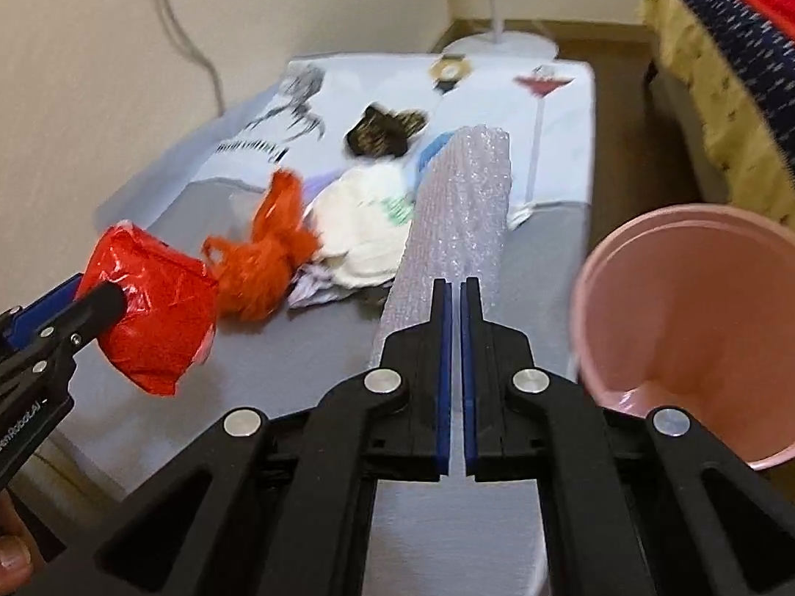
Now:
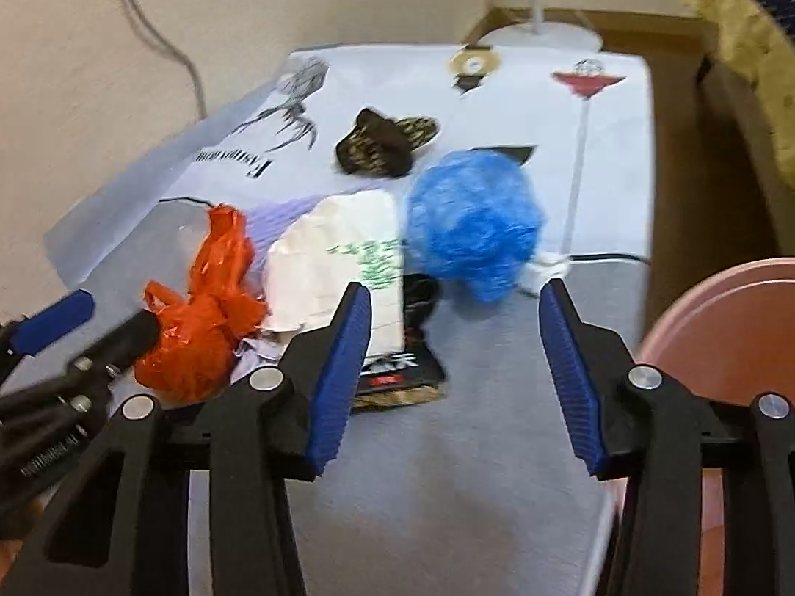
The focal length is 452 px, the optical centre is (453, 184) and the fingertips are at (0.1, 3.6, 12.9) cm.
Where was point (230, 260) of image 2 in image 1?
[293, 207]
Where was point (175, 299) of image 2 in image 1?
[234, 246]
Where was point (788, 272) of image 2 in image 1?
[696, 217]
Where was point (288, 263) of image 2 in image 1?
[330, 212]
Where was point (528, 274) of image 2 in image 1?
[506, 219]
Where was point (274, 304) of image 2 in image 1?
[325, 239]
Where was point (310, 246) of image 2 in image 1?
[344, 201]
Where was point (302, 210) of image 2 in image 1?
[331, 178]
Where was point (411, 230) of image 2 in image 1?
[418, 190]
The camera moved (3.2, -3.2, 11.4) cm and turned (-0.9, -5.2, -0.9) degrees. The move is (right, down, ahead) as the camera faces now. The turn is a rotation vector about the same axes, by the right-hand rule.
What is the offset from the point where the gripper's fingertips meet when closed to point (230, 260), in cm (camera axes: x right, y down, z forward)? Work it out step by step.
Same point in image 1: (293, 207)
Lens distortion: too large to triangulate
Depth ≈ 22.7 cm
Right of the camera ≈ -12.3 cm
Down from the camera ≈ 4.2 cm
Offset = (right, down, depth) - fingertips = (-12.3, 4.2, 22.7) - (0.1, 3.6, 12.9) = (-12.4, 0.6, 9.8) cm
Is that point where the fingertips would close? no
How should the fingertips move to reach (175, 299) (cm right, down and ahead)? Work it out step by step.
Same point in image 1: (234, 246)
Lens distortion: too large to triangulate
Depth ≈ 25.7 cm
Right of the camera ≈ -18.8 cm
Down from the camera ≈ 7.8 cm
Offset = (right, down, depth) - fingertips = (-18.8, 7.8, 25.7) - (0.1, 3.6, 12.9) = (-18.9, 4.2, 12.8) cm
Is that point where the fingertips would close? no
